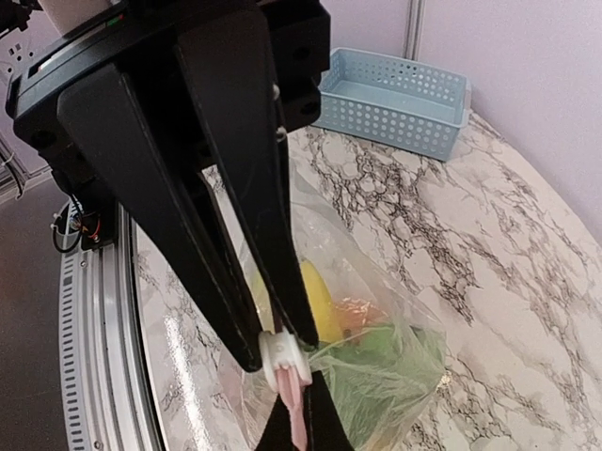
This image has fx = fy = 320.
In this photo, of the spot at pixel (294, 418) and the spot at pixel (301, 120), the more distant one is the spot at pixel (301, 120).
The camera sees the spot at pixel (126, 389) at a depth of 0.324 m.
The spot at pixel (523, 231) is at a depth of 0.414 m.
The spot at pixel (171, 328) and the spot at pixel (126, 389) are 0.100 m apart.
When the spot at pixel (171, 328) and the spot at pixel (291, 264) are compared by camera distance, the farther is the spot at pixel (171, 328).
